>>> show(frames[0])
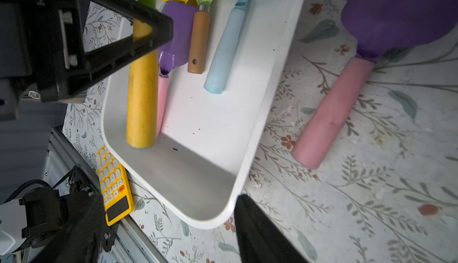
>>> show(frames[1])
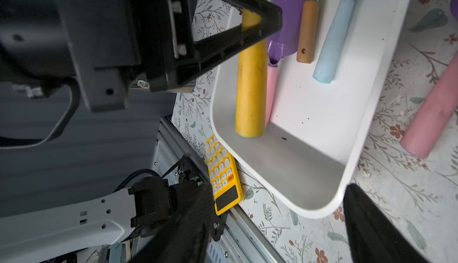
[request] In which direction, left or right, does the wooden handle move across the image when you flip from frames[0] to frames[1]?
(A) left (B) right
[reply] B
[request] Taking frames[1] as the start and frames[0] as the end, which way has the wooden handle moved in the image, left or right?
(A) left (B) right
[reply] A
